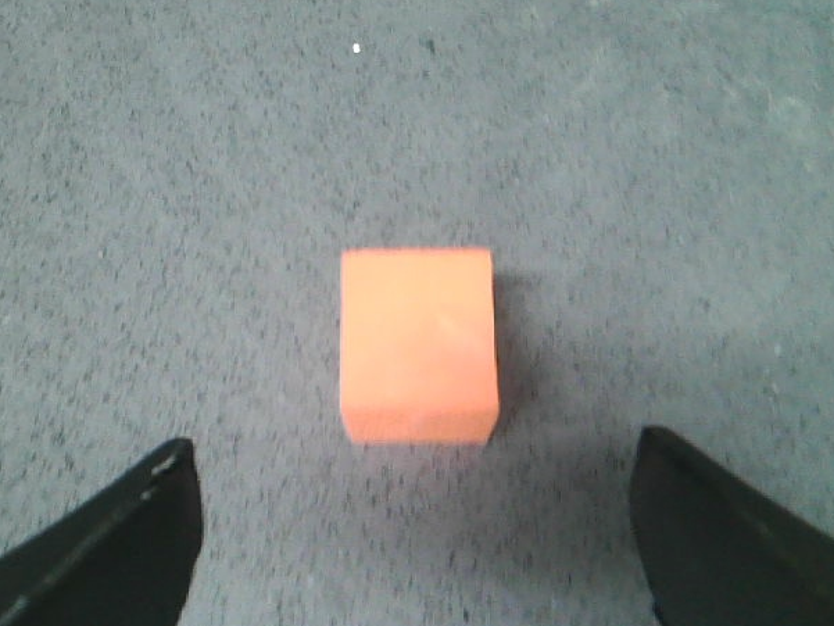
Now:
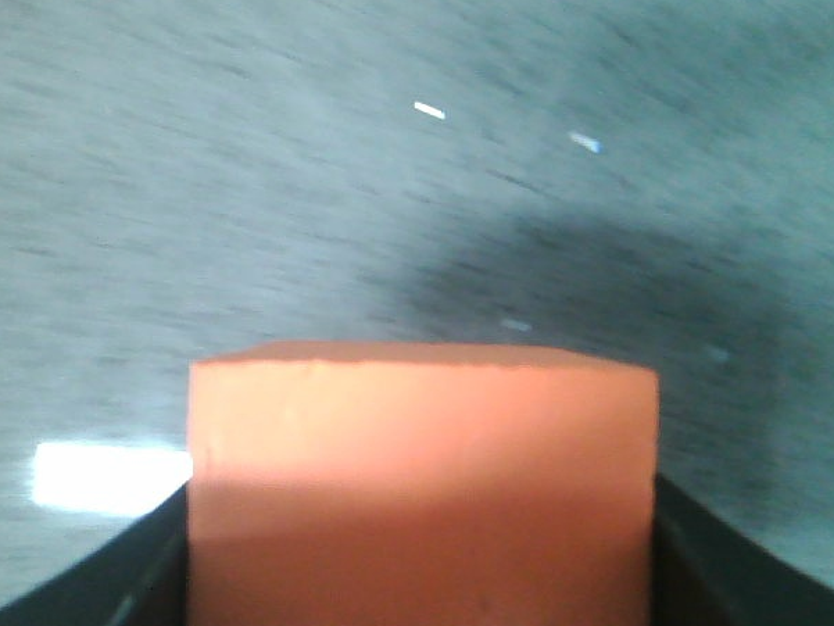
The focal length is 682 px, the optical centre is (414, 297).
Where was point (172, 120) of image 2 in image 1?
[133, 237]
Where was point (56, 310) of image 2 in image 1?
[49, 345]
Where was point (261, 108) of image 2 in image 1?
[185, 228]
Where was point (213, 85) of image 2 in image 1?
[158, 218]
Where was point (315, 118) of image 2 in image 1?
[217, 231]
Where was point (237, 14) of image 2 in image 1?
[174, 183]
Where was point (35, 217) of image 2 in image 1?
[42, 294]
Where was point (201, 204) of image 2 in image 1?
[147, 279]
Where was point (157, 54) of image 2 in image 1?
[126, 205]
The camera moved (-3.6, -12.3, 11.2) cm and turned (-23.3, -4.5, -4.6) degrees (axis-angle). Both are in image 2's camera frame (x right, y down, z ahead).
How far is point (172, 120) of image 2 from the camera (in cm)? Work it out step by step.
In image 1: (133, 237)
Lens distortion: small
Corrected for the turn = (133, 237) rotated by (23.3, 4.5, 4.6) degrees = (179, -88)
Parallax in y = -88 - 120 = -208 px
Pixels from centre = -88 - 297 = -385 px
Depth = (focal length * move down - pixels from centre * move ahead) / parallax = (682 * (-12.3) - (-385) * 11.2) / (-208) = (-8388.6 - (-4312)) / (-208) = -4076.6 / (-208) = 19.6 cm
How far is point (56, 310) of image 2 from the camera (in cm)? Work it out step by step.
In image 1: (49, 345)
Lens distortion: small
Corrected for the turn = (49, 345) rotated by (23.3, 4.5, 4.6) degrees = (104, 33)
Parallax in y = 33 - 310 = -277 px
Pixels from centre = 33 - 297 = -264 px
Depth = (focal length * move down - pixels from centre * move ahead) / parallax = (682 * (-12.3) - (-264) * 11.2) / (-277) = (-8388.6 - (-2956.8)) / (-277) = -5431.8 / (-277) = 19.6 cm
